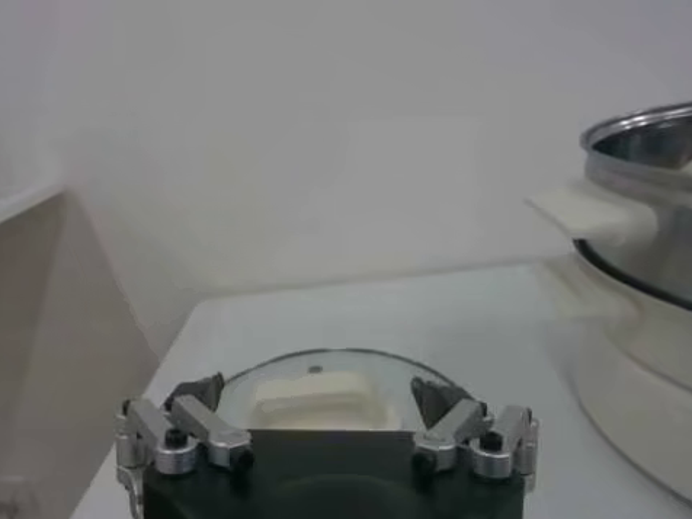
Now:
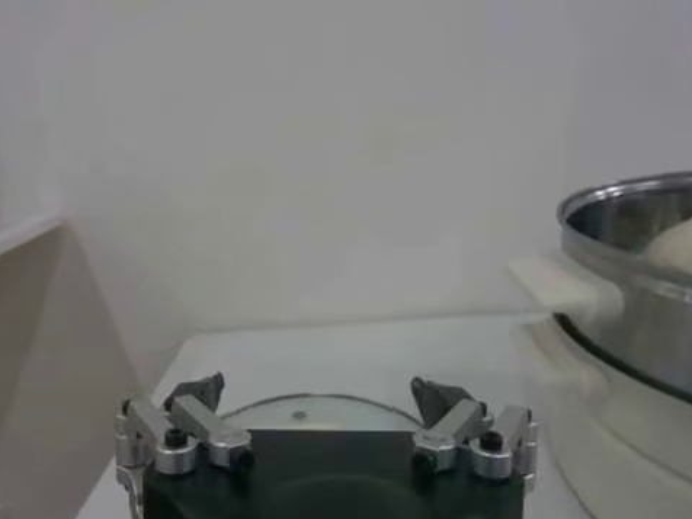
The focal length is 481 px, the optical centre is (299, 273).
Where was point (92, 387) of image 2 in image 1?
[104, 356]
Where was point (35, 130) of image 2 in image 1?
[30, 93]
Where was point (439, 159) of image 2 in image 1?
[449, 105]
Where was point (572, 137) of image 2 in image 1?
[588, 75]
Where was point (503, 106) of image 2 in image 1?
[515, 45]
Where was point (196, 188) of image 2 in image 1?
[199, 147]
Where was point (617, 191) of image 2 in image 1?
[644, 120]
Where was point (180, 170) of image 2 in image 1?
[182, 129]
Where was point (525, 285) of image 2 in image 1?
[549, 214]
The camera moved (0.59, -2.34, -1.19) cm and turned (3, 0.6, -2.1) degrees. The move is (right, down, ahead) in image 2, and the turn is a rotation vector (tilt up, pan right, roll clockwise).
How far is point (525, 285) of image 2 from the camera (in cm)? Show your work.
Match in image 1: (549, 214)
Lens distortion: small
With the camera's turn undone = (549, 214) rotated by (-3, -0.6, 2.1) degrees = (543, 249)
Shift in y = 249 - 285 = -36 px
Pixels from centre = 249 - 273 = -24 px
Depth = (focal length × move down - pixels from centre × move ahead) / shift = (481 × (-2.34) - (-24) × (-1.19)) / (-36) = (-1125.54 - 28.56) / (-36) = -1154.1 / (-36) = 32.1 cm
